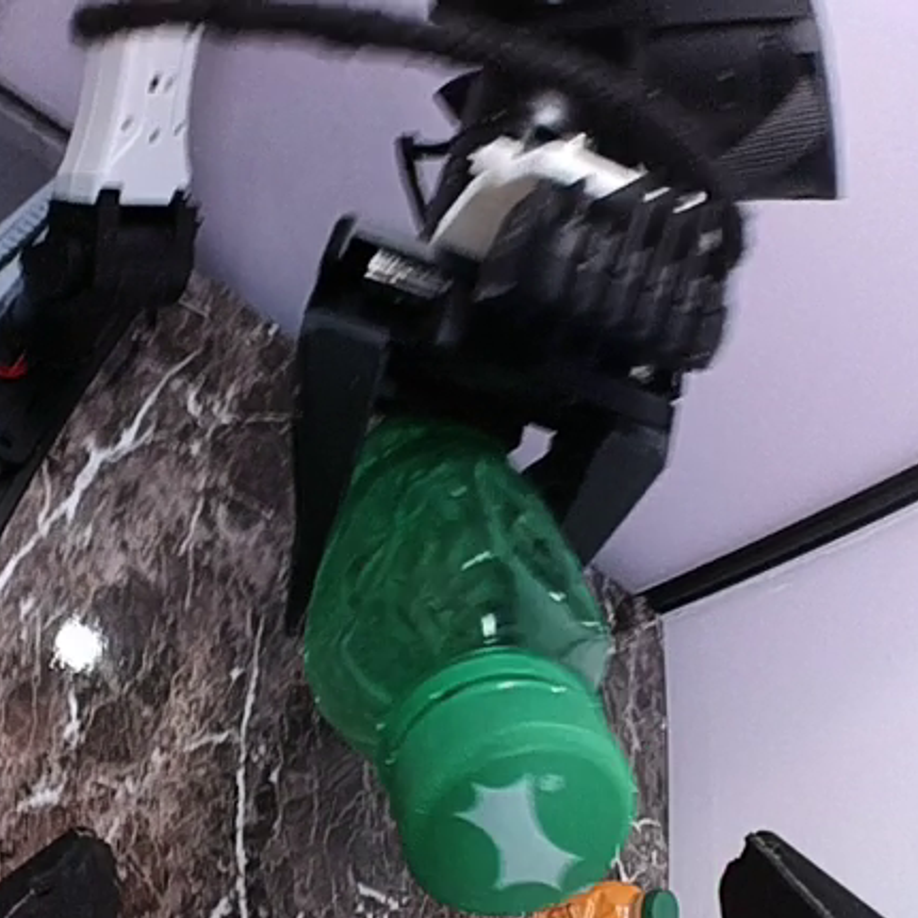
Would the cap located at (505, 772) be too far for the gripper if its fingertips can move just 0.015 m? (yes/no)
Answer:
Yes
In which vertical direction, as seen in the image, should the gripper move to get farther from the green bottle?
Answer:
Down
